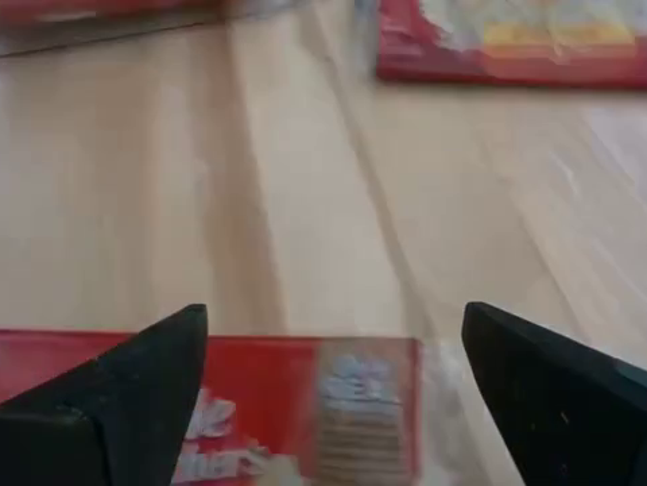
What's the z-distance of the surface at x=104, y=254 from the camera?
0.162 m
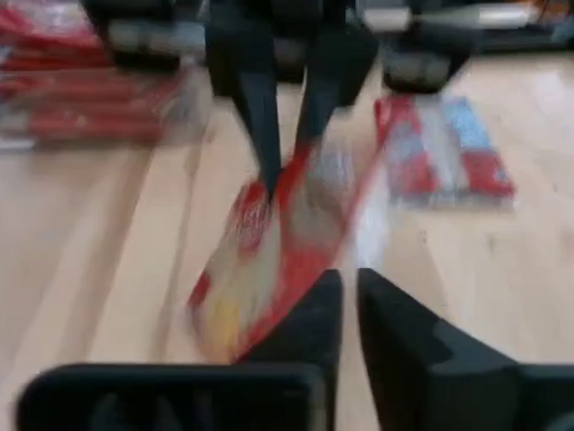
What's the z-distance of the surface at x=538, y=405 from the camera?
0.034 m
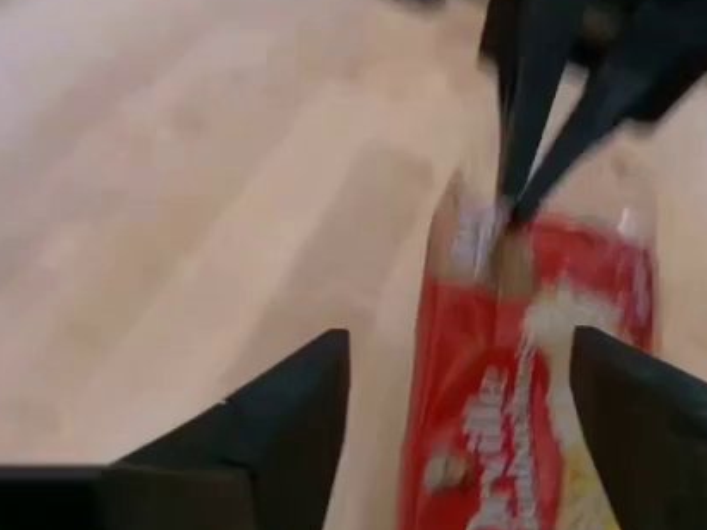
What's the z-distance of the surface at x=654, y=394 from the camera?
0.073 m
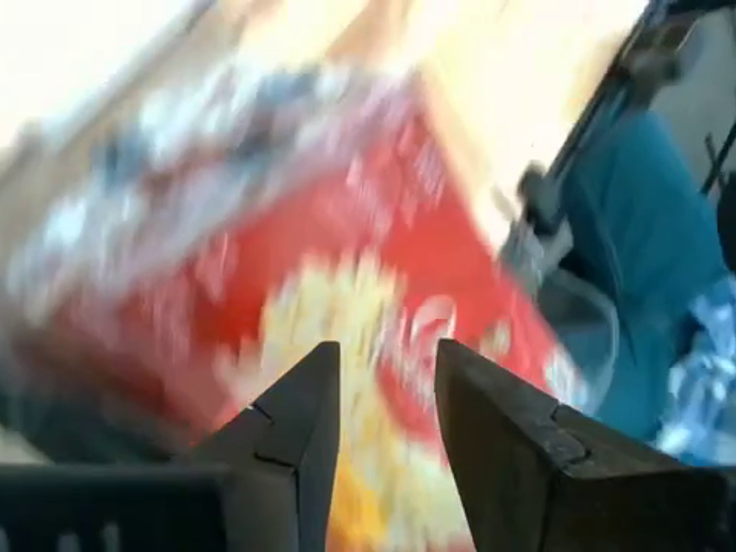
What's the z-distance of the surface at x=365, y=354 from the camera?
0.172 m
